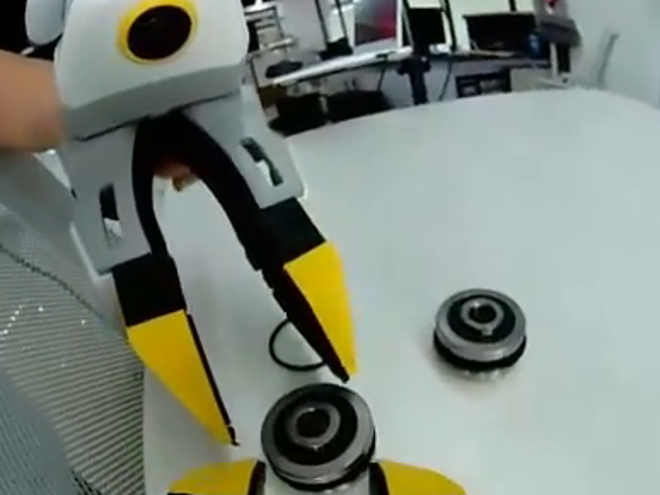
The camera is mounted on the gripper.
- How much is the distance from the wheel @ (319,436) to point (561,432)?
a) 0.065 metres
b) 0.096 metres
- b)
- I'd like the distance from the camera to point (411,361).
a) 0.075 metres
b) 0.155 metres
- b)
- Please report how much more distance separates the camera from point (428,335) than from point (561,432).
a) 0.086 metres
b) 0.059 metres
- b)
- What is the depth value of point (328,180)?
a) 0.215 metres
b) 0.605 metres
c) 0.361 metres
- c)
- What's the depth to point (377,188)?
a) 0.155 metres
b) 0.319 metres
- b)
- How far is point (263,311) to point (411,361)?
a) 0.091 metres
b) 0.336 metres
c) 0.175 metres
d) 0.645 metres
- a)
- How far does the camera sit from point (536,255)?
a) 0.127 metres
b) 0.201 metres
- b)
